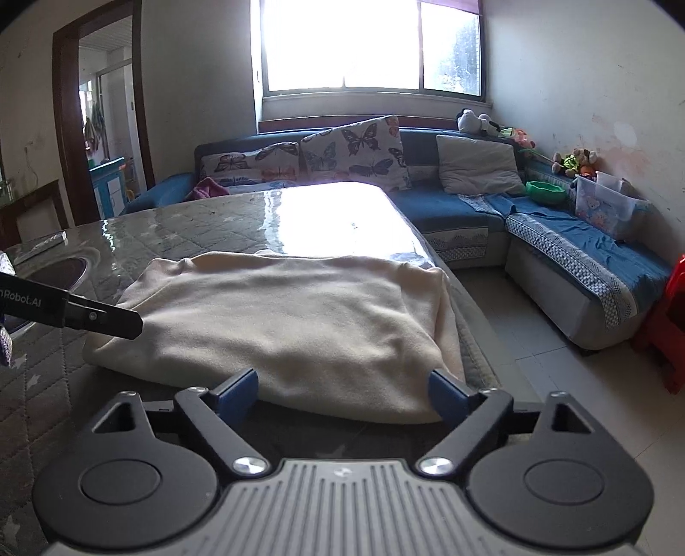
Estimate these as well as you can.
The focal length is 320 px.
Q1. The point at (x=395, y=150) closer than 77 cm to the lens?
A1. Nope

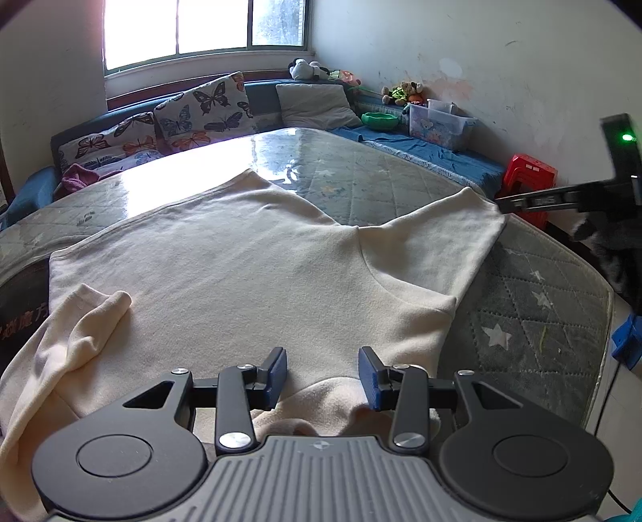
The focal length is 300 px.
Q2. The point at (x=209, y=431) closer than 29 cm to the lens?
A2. Yep

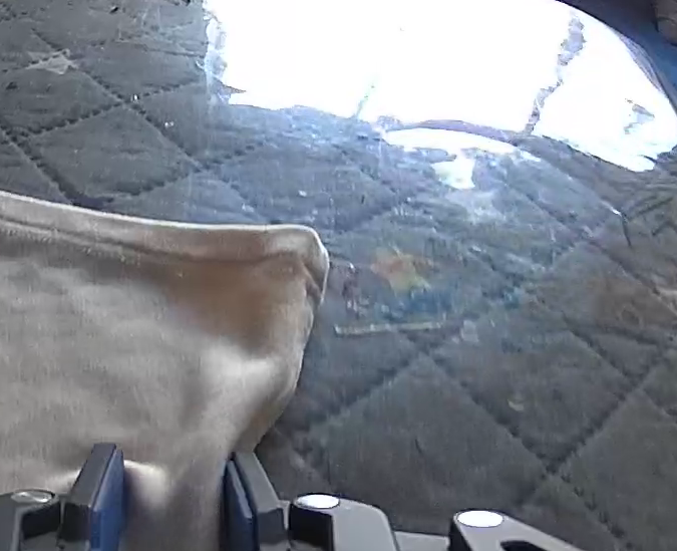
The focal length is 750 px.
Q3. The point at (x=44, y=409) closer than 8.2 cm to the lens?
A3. Nope

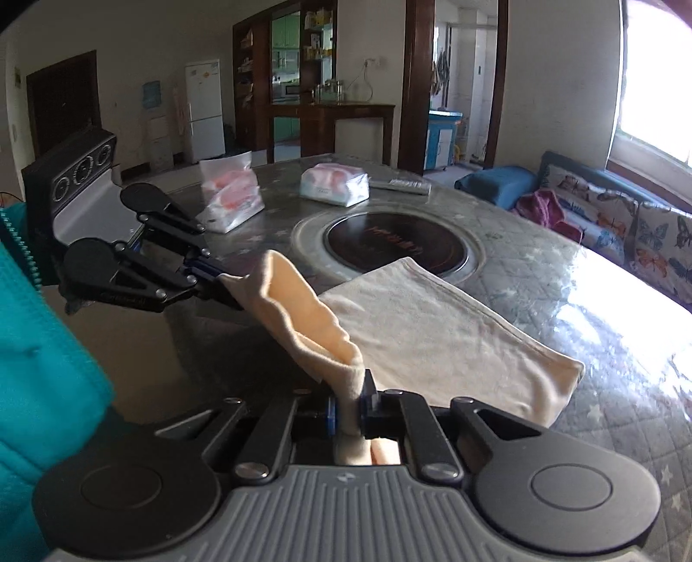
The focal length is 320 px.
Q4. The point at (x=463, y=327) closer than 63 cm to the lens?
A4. Yep

